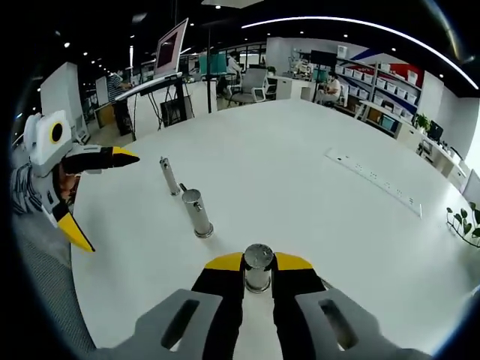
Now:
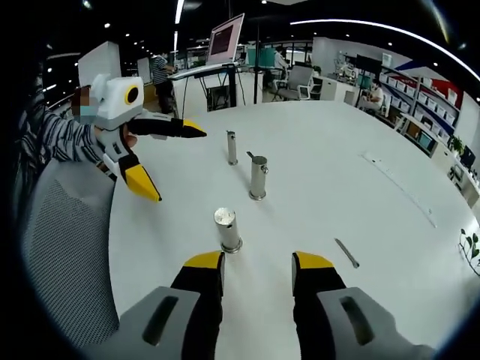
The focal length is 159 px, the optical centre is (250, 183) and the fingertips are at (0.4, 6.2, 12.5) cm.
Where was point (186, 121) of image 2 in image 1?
[115, 149]
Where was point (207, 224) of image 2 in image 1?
[160, 266]
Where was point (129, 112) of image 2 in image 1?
[57, 152]
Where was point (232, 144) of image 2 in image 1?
[167, 173]
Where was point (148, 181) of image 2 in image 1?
[78, 232]
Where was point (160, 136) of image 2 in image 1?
[94, 171]
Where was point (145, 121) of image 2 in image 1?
[77, 157]
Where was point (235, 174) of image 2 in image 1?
[178, 206]
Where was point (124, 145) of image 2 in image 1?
[56, 192]
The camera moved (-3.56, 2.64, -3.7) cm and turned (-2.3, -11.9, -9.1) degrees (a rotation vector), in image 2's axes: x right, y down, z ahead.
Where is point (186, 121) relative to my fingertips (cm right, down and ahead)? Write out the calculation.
Match in image 1: (115, 149)
Lens distortion: too large to triangulate
Estimated depth ≈ 24.1 cm
Right of the camera ≈ -10.9 cm
Down from the camera ≈ -10.5 cm
From the fingertips = (right, down, depth) − fingertips = (-10.9, -10.5, 24.1) − (0.4, 6.2, 12.5) = (-11.3, -16.7, 11.6) cm
Would closing now pinch that exact spot? no
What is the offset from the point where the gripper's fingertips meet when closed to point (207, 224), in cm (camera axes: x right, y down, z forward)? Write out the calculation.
Match in image 1: (160, 266)
Lens distortion: too large to triangulate
Estimated depth ≈ 20.2 cm
Right of the camera ≈ -5.7 cm
Down from the camera ≈ 5.5 cm
From the fingertips = (right, down, depth) − fingertips = (-5.7, 5.5, 20.2) − (0.4, 6.2, 12.5) = (-6.1, -0.7, 7.7) cm
Would closing now pinch that exact spot? no
